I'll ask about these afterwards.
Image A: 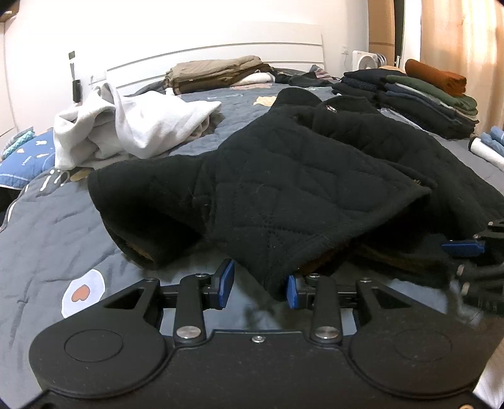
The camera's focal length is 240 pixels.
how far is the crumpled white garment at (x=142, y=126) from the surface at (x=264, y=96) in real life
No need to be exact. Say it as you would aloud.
sixty-six centimetres

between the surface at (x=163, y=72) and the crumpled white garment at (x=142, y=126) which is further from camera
the surface at (x=163, y=72)

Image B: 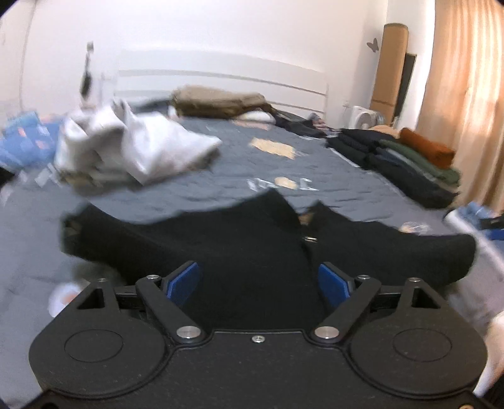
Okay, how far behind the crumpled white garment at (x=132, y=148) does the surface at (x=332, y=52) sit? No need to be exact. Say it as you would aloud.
one hundred twenty-three centimetres

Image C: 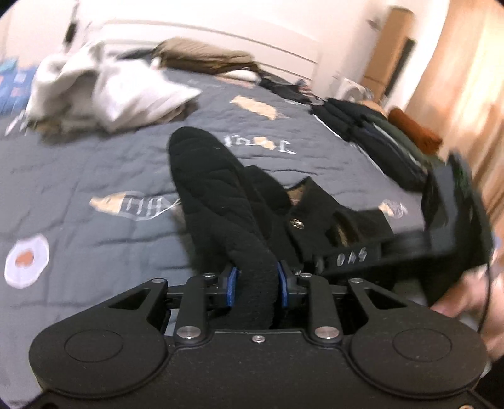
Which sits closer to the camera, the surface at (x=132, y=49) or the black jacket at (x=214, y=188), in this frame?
the black jacket at (x=214, y=188)

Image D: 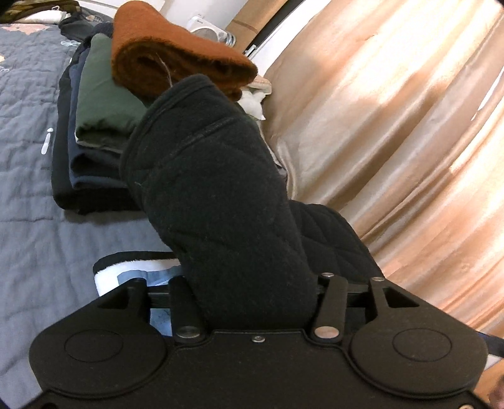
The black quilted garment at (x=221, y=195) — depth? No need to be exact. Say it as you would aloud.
eight centimetres

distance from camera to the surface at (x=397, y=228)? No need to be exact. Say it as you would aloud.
seventy-seven centimetres

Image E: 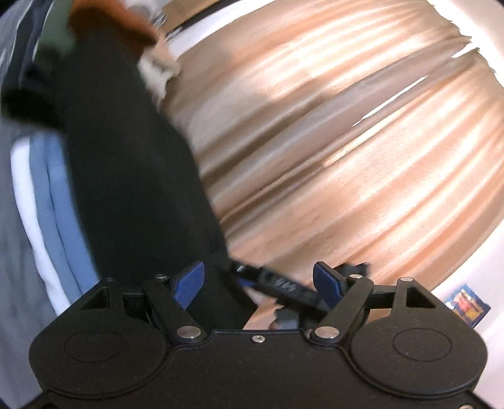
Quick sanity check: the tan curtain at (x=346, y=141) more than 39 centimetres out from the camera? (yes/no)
yes

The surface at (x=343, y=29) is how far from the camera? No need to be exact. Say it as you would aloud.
ninety-five centimetres

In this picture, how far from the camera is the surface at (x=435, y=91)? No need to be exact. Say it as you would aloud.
eighty-one centimetres

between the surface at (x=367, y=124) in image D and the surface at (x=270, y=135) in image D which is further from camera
the surface at (x=270, y=135) in image D

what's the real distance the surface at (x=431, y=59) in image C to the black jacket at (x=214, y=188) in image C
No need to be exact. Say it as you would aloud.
two hundred six centimetres

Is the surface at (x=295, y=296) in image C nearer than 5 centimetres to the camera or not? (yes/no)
no

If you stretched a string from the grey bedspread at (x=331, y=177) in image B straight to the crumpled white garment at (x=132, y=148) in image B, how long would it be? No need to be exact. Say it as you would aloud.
fifty-eight centimetres

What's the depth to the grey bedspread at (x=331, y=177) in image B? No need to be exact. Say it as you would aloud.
seventy-four centimetres

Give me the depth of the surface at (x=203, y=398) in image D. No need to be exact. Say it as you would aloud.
four centimetres

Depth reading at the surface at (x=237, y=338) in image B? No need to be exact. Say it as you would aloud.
six centimetres

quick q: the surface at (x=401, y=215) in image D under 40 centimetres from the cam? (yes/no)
no

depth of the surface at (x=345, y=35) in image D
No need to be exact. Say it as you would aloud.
ninety-two centimetres

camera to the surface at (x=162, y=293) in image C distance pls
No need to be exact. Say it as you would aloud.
eight centimetres

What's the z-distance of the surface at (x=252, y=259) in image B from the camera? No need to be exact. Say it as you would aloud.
twenty-eight centimetres

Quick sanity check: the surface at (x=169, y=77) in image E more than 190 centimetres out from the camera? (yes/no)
no

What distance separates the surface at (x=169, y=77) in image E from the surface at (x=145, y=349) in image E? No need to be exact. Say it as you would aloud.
one hundred forty-one centimetres

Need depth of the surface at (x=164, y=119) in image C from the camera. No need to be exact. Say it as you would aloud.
fifty centimetres

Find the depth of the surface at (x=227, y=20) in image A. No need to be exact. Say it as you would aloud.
one hundred twenty-eight centimetres

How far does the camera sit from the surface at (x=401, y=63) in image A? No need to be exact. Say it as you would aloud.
one hundred forty centimetres

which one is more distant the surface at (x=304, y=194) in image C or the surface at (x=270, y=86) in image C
the surface at (x=270, y=86) in image C

